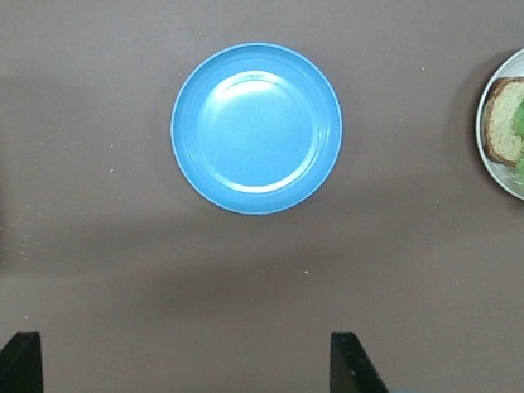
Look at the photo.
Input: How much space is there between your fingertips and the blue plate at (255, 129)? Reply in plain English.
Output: I'd put it at 433 mm.
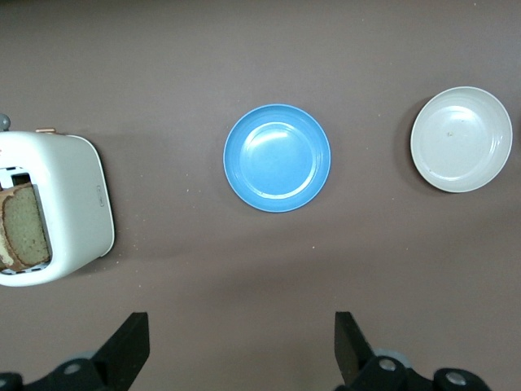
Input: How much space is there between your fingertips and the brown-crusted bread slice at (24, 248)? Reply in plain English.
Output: I'd put it at 384 mm.
